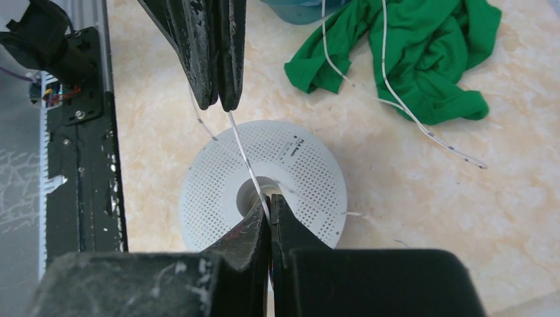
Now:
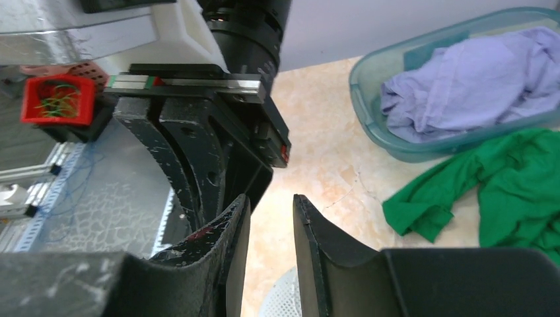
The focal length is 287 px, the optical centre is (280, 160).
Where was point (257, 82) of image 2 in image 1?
moved
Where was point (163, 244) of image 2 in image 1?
[51, 176]
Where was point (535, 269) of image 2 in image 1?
on the gripper
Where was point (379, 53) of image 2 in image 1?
out of view
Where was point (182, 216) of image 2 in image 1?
[66, 141]
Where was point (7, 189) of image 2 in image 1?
out of view
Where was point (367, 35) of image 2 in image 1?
out of view
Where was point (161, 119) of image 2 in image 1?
moved
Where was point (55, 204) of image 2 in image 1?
out of view
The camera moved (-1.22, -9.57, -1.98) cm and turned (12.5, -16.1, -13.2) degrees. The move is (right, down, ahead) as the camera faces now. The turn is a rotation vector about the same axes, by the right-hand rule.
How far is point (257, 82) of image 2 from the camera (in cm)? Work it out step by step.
Same point in image 1: it moved, so can't triangulate
Estimated depth ≈ 12.2 cm
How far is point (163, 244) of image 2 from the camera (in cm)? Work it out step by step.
Same point in image 1: (51, 176)
Lens distortion: small
With the camera's turn undone = (51, 176) rotated by (-12.5, 16.1, 13.2) degrees = (154, 195)
Parallax in y = 195 - 244 = -49 px
Pixels from centre = 195 - 160 = 35 px
Depth = (focal length · move down - pixels from centre · move ahead) / parallax = (287 · (-9.57) - 35 · (-1.98)) / (-49) = (-2746.59 - (-69.3)) / (-49) = -2677.29 / (-49) = 54.6 cm
